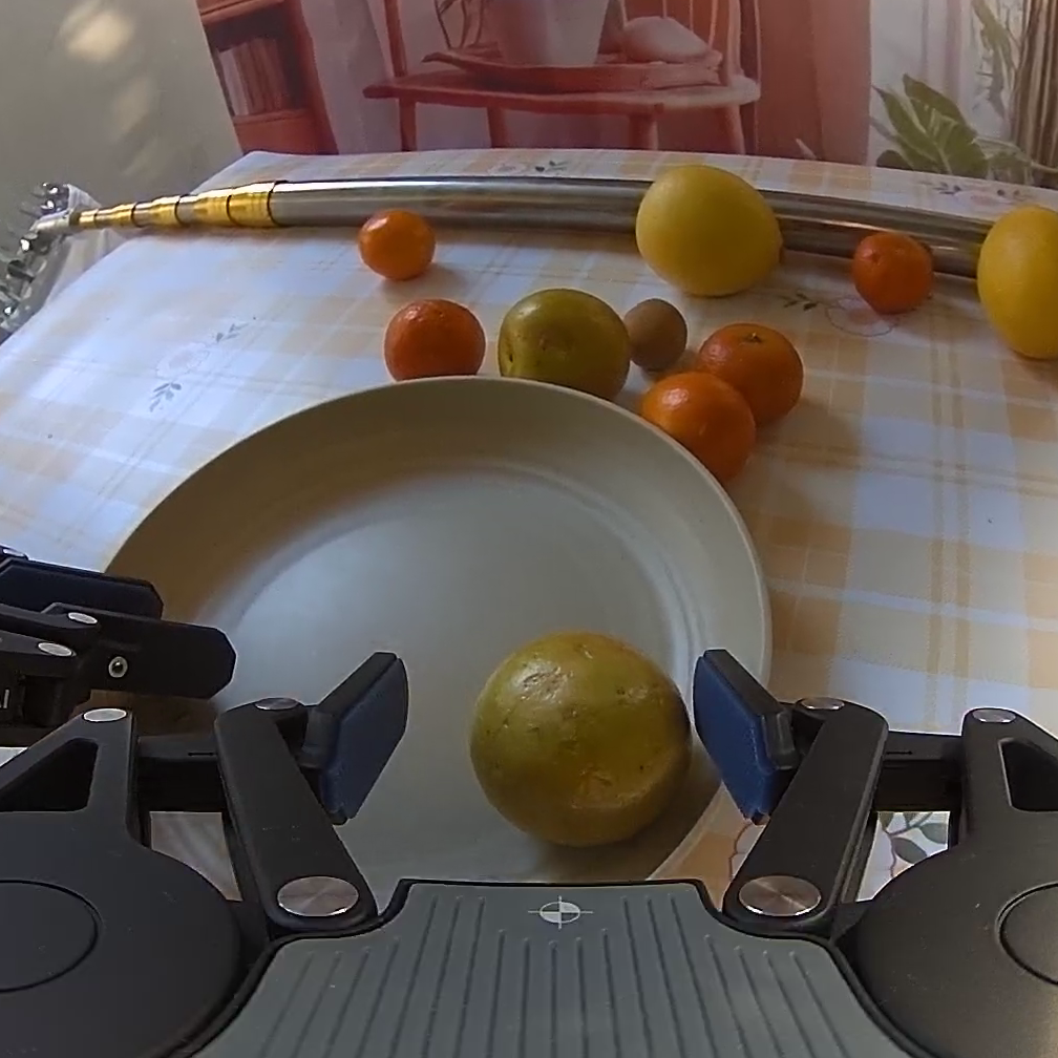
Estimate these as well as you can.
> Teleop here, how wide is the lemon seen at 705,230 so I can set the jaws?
60 millimeters
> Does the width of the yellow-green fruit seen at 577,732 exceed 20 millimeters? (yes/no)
Yes
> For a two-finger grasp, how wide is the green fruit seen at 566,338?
44 millimeters
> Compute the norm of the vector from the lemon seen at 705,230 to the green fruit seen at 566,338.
90 millimeters
